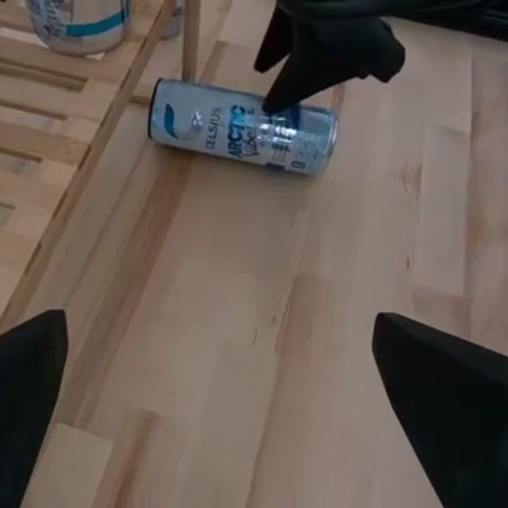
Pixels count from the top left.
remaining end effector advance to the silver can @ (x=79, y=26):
14 centimeters
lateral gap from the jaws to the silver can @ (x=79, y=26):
6 centimeters left
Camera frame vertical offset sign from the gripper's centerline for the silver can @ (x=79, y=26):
Up
